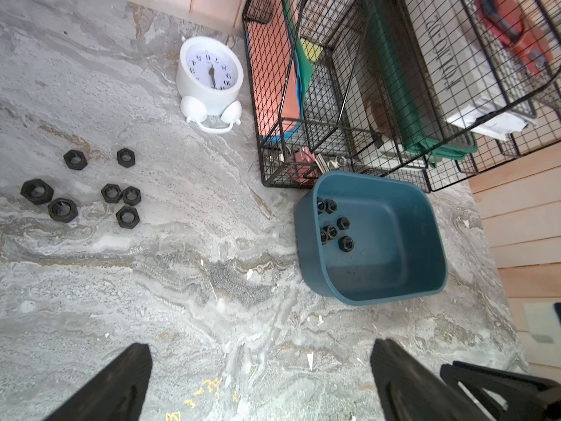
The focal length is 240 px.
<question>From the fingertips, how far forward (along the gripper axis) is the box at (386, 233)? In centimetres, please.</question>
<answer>about 29.2 cm</answer>
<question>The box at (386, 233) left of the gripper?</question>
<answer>no</answer>
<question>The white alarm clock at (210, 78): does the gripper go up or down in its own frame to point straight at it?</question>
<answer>up</answer>
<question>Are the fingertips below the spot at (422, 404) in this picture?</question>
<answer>no</answer>
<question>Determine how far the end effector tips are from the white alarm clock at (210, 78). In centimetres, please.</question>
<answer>about 32.3 cm</answer>
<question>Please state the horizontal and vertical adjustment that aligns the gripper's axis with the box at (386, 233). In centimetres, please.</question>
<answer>right: 21.9 cm and down: 12.6 cm</answer>
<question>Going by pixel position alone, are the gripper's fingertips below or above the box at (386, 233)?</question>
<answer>below</answer>
